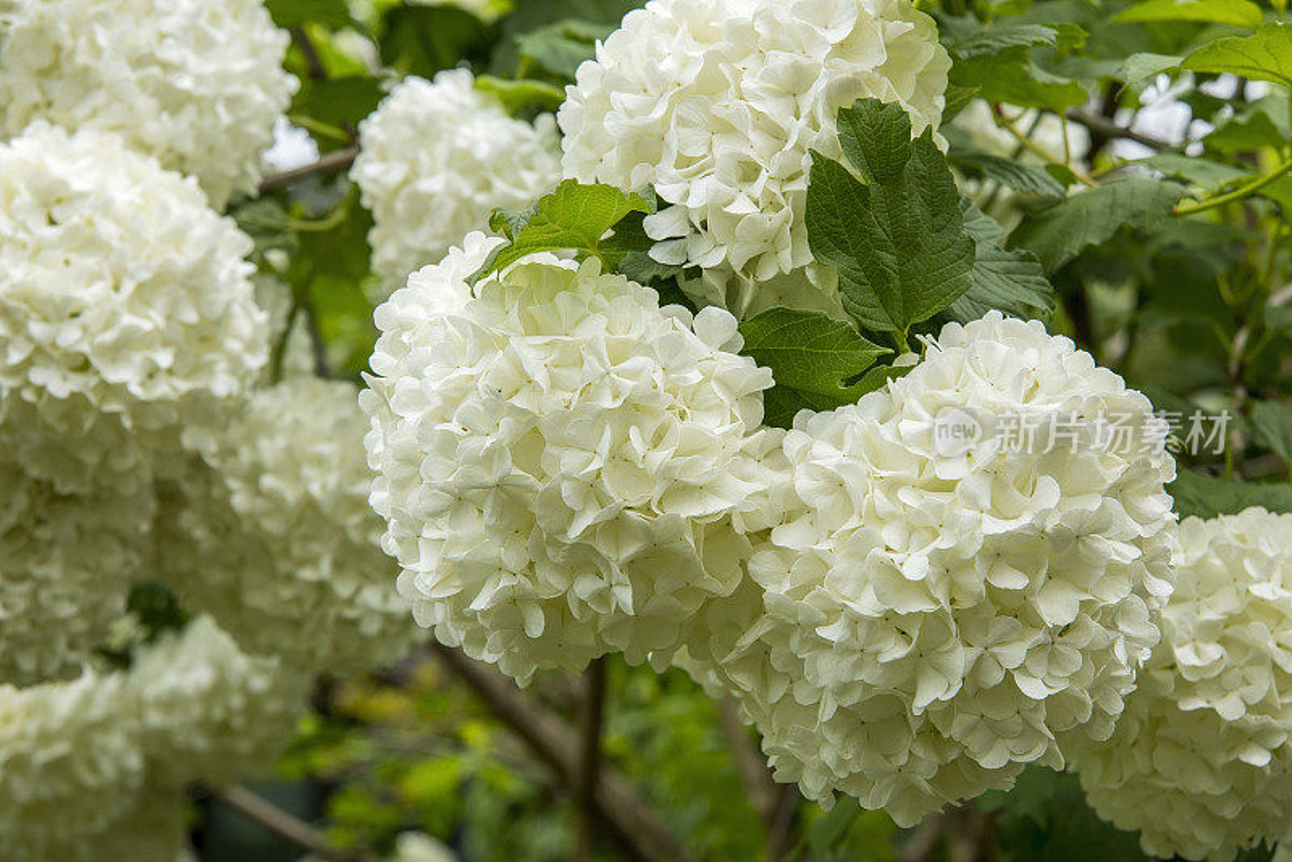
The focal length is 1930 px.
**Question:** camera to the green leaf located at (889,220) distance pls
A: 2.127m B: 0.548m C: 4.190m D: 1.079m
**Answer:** B

